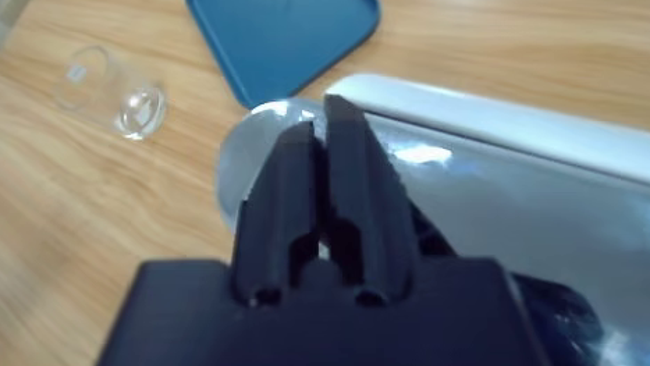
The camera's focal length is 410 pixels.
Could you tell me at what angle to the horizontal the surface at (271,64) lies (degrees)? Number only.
1

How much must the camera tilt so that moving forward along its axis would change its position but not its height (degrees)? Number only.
62

